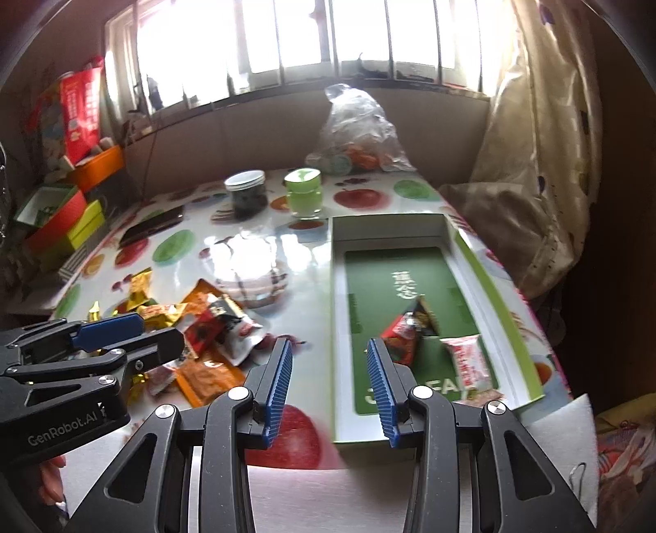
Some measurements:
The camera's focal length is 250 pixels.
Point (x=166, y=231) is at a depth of 40.4 centimetres.
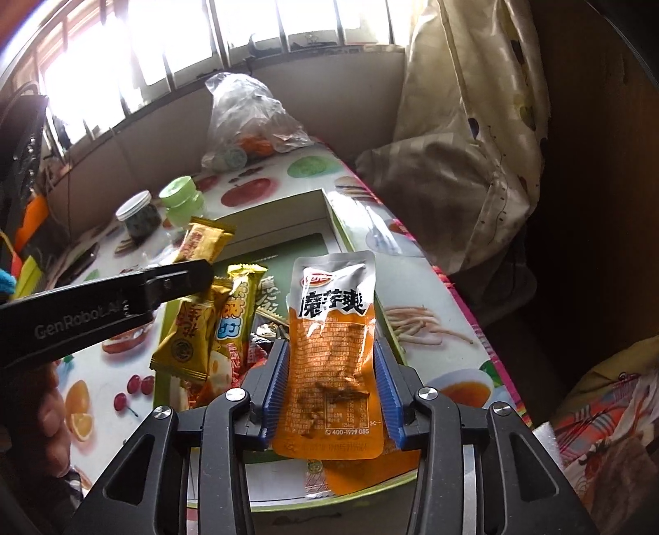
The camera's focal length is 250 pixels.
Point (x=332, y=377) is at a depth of 11.1 centimetres.
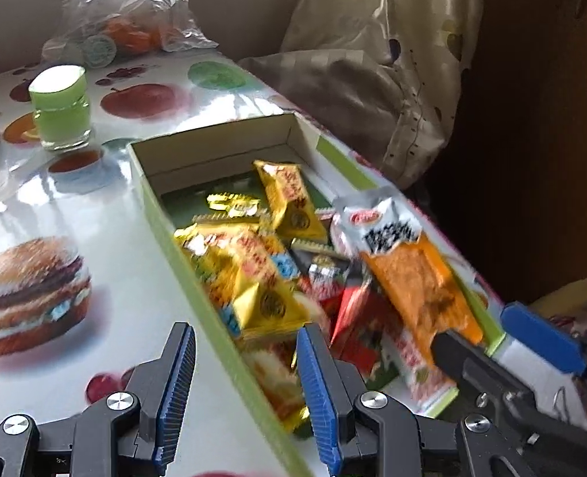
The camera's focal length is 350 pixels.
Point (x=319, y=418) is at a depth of 8.2 centimetres.
